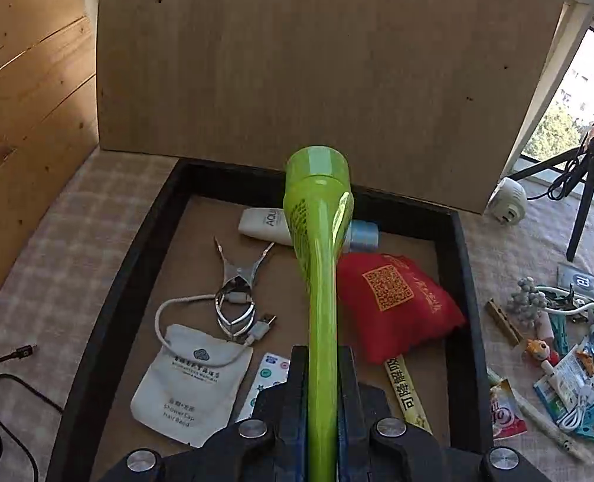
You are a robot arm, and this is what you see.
- shallower of the surface at (425, 65) and the surface at (400, 406): surface at (400, 406)
- the surface at (379, 408) distance from viewpoint (metres): 0.08
- the surface at (290, 104) depth estimate (metres): 0.40
- true distance the surface at (379, 408) to the surface at (440, 319) (metres): 0.24
- the surface at (134, 217) depth (metres): 0.38
- the surface at (149, 287) camera distance (metres): 0.32
